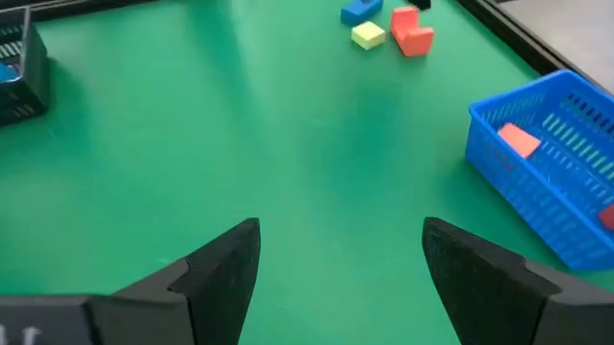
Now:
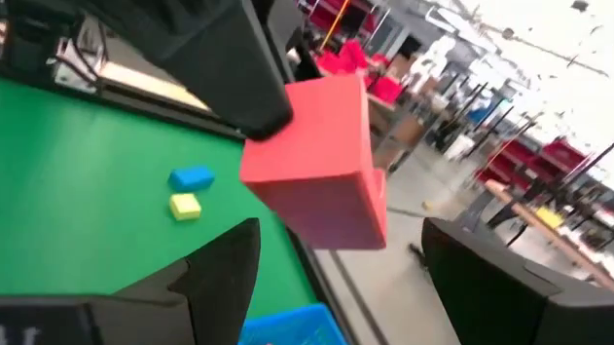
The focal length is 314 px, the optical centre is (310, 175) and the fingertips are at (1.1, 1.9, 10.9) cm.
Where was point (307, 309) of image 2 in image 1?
[547, 78]
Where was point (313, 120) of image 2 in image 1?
out of view
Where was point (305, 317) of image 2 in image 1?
[547, 87]
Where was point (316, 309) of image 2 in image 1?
[558, 75]
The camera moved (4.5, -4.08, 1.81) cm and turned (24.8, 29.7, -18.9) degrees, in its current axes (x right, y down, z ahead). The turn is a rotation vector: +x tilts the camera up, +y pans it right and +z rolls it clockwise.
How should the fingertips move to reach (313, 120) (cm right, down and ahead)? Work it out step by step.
Match in image 1: out of view, so can't triangulate
Depth ~ 8.1 cm
Right of the camera = (x - centre x) * depth / focal length = (313 - 310) * 8.1 / 314 = 0.1 cm
Down from the camera = (y - centre y) * depth / focal length = (120 - 175) * 8.1 / 314 = -1.4 cm
From the fingertips = (right, down, depth) - fingertips = (0.1, -1.4, 8.1) - (1.1, 1.9, 10.9) = (-1.0, -3.3, -2.8) cm
Between the fingers? no
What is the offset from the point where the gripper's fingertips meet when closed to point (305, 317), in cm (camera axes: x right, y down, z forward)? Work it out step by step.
Match in image 1: (547, 87)
Lens distortion: small
With the camera's turn undone = (547, 87) rotated by (-24.8, -29.7, 18.9) degrees = (344, 272)
Disparity in y = 272 - 317 = -45 px
Pixels from centre = 272 - 175 = 97 px
Depth = (focal length * move down - pixels from centre * move ahead) / disparity = (314 * (-4.08) - 97 * 1.81) / (-45) = (-1281.12 - 175.57) / (-45) = -1456.69 / (-45) = 32.4 cm
Right of the camera = (x - centre x) * depth / focal length = (305 - 310) * 32.4 / 314 = -0.5 cm
Down from the camera = (y - centre y) * depth / focal length = (317 - 175) * 32.4 / 314 = 14.7 cm
From the fingertips = (right, down, depth) - fingertips = (-0.5, 14.7, 32.4) - (1.1, 1.9, 10.9) = (-1.6, 12.8, 21.5) cm
Between the fingers? no
